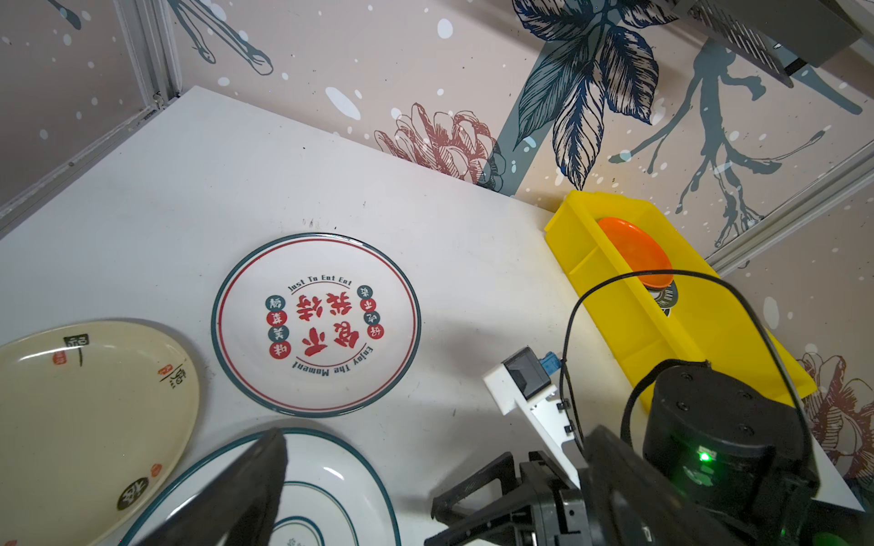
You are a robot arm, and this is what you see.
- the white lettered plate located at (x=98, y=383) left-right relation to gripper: left
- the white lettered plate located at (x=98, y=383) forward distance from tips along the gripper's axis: 112 mm
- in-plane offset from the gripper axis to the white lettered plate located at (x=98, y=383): 253 mm to the left, 91 mm down
